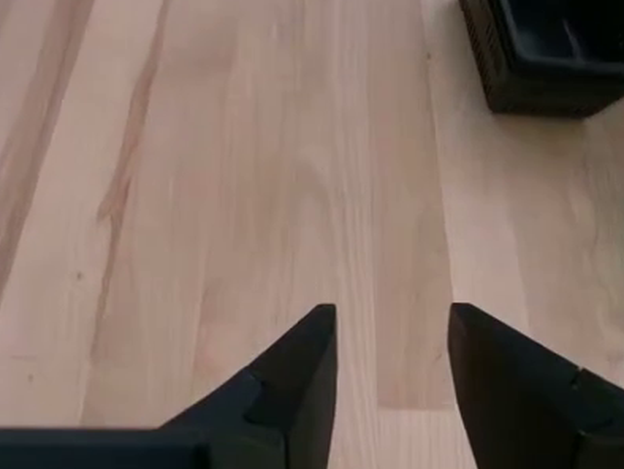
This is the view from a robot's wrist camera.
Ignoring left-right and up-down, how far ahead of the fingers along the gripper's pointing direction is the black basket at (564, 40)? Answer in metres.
0.339 metres
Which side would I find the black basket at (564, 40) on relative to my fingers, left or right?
Right
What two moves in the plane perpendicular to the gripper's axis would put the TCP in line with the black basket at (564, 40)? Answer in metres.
Right: 0.165 metres, up: 0.059 metres
